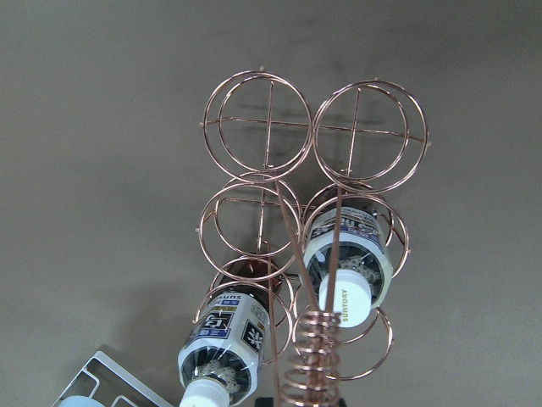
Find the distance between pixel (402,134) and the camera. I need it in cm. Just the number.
42.9
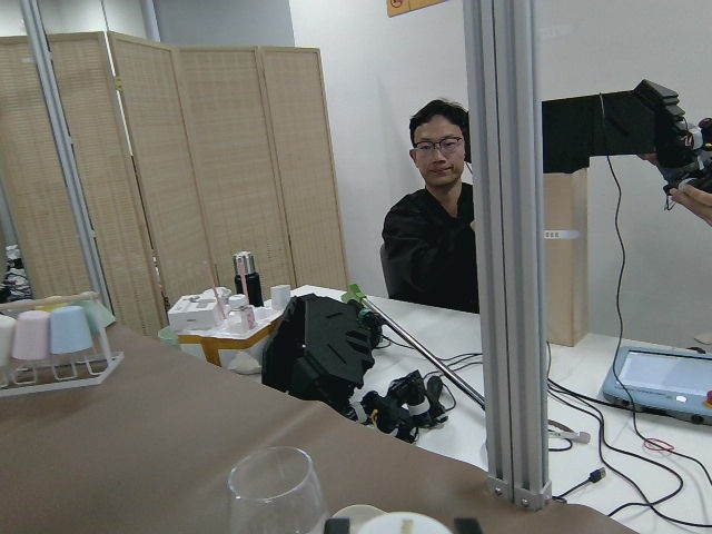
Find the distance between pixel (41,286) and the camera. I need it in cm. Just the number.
174.0
